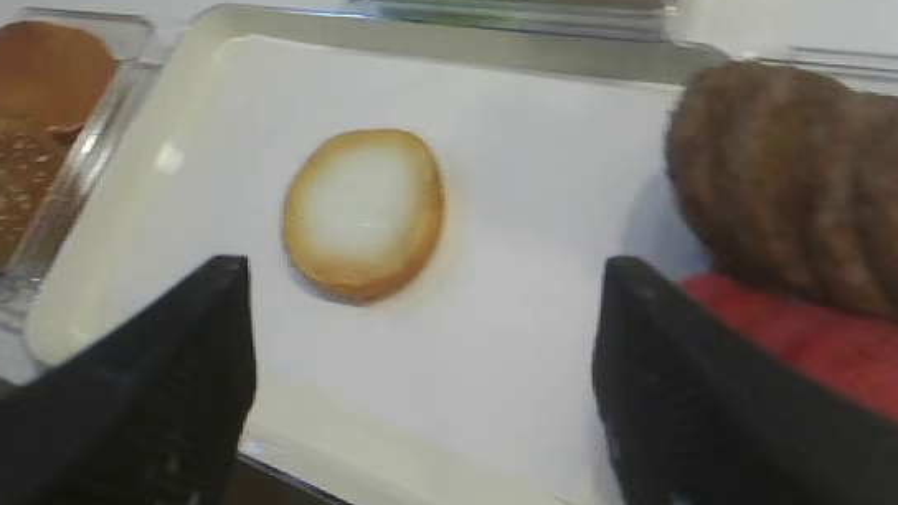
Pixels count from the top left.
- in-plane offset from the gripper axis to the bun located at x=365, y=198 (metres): left: 0.03; down: 0.11
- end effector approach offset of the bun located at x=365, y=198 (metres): 0.28
